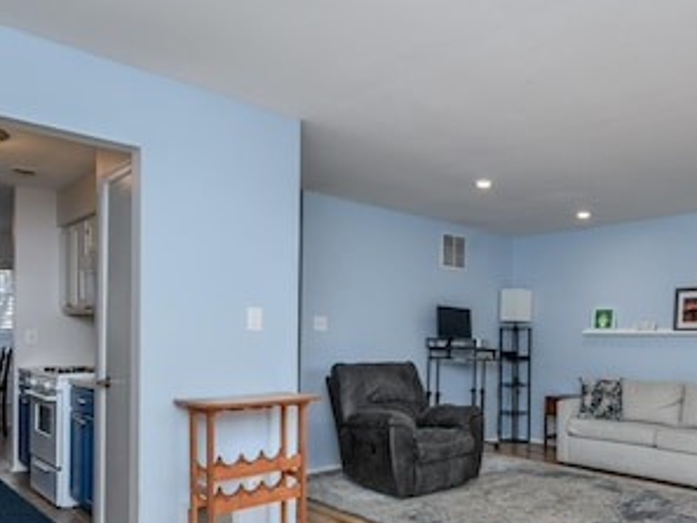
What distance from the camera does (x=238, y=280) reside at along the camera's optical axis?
3316 millimetres

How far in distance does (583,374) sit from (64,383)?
4.75 m

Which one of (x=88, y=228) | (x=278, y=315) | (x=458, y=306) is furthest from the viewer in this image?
(x=458, y=306)

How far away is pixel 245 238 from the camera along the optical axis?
3.36 metres

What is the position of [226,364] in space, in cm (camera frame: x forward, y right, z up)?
(325, -59, -55)

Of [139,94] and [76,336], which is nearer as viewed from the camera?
[139,94]

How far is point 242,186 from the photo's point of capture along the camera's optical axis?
3.38m

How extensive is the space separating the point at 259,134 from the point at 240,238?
22.2 inches

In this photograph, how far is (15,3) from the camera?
2646 millimetres

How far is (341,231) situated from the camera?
570cm

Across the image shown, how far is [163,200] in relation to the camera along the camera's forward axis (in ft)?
10.3

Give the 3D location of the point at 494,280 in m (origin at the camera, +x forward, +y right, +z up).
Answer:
(6.96, 1.71, -0.23)

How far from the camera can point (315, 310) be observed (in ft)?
17.9

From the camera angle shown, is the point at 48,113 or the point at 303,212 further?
the point at 303,212

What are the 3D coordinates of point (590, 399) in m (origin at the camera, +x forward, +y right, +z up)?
(5.39, 2.28, -1.30)

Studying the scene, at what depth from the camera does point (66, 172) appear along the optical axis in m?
5.07

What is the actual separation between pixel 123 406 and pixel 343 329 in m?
2.63

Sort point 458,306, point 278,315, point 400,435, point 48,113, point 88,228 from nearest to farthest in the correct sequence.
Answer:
point 48,113 < point 278,315 < point 400,435 < point 88,228 < point 458,306

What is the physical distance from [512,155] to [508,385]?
355cm

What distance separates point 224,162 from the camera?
3.34 m

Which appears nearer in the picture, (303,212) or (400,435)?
(400,435)

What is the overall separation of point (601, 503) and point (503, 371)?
2.99 m

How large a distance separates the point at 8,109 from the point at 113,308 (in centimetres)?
107
